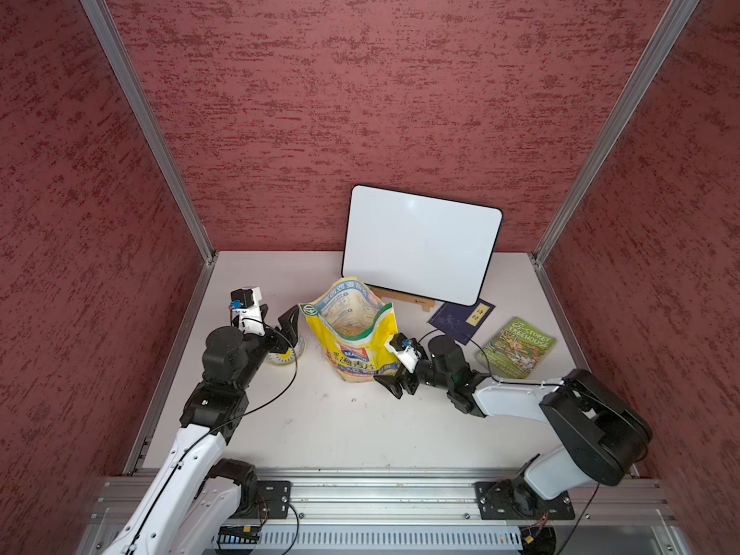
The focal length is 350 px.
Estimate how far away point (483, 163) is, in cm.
99.5
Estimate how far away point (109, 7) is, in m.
0.730
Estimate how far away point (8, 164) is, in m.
0.554
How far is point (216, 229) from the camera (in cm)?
118.9
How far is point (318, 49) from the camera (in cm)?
77.6
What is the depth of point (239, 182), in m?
1.054
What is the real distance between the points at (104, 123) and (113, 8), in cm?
23.3
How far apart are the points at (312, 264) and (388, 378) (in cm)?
55.8
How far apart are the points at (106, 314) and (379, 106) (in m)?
0.803
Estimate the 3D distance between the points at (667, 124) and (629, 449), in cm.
72.9
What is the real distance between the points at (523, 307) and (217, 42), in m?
1.078
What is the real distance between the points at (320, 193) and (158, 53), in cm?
50.6
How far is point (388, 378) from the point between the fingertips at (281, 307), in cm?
29.0
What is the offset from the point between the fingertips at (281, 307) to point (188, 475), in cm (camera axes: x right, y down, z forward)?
-6.4, 20.8, -27.8
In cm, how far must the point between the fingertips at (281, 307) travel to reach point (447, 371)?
37.2
